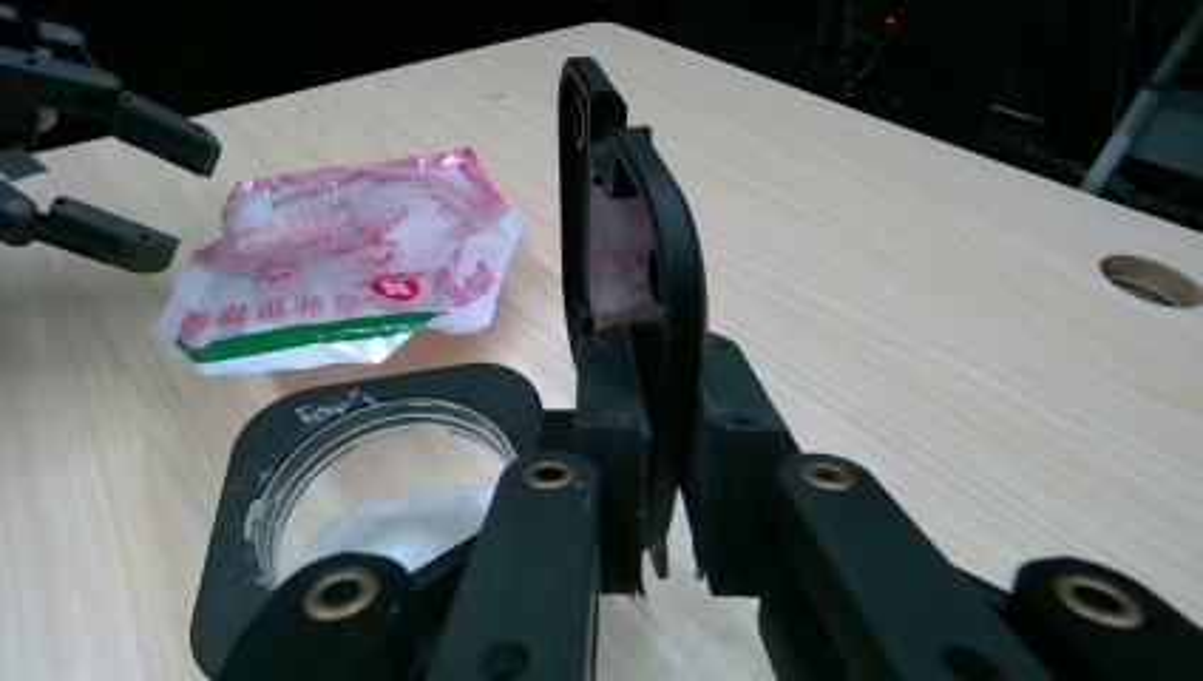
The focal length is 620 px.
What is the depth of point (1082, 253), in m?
0.366
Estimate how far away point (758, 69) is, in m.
1.530
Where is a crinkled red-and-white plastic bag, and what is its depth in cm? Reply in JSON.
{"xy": [361, 251], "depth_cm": 27.2}
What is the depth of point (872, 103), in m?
1.895
